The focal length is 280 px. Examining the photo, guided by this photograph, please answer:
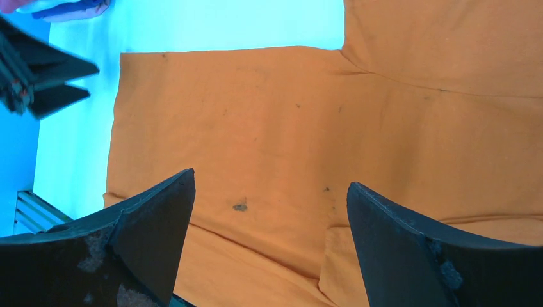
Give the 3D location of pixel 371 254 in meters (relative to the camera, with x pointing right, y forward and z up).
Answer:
(0.039, 0.111, -0.040)

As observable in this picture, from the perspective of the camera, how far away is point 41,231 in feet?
1.936

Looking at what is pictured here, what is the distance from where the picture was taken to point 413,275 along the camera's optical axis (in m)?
0.078

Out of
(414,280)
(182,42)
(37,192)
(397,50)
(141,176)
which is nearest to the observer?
(414,280)

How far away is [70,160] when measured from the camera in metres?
0.534

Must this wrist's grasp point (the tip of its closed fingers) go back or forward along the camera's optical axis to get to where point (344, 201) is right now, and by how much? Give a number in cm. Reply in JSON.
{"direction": "forward", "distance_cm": 11.4}

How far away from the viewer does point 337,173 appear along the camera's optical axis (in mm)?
266

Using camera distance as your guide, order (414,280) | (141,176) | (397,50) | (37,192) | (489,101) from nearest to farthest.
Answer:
(414,280)
(489,101)
(397,50)
(141,176)
(37,192)

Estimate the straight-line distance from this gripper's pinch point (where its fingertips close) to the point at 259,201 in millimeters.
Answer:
166

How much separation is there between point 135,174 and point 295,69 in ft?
0.978

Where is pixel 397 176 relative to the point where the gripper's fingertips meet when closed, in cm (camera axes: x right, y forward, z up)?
(11.1, 8.9, -0.3)

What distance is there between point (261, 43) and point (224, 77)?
62 mm

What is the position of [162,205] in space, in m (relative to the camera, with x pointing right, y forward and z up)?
(-0.043, 0.108, -0.020)

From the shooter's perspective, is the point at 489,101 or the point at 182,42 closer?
the point at 489,101

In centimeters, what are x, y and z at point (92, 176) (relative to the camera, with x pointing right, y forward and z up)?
(-32.3, 49.1, -4.0)

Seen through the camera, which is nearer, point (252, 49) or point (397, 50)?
point (397, 50)

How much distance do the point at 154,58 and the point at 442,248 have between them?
1.439 feet

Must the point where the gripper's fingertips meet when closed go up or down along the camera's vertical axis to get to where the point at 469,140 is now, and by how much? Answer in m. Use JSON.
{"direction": "up", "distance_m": 0.028}

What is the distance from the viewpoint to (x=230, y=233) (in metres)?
0.331

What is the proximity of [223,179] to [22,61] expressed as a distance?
261 mm

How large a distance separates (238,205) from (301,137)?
0.112 m

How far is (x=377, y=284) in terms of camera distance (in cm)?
10.5

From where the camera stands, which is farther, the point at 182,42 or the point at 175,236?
the point at 182,42

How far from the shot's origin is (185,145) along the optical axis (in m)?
0.371

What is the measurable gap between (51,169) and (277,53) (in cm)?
56.2

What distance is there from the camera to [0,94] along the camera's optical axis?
0.320 m

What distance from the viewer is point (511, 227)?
20.1 centimetres
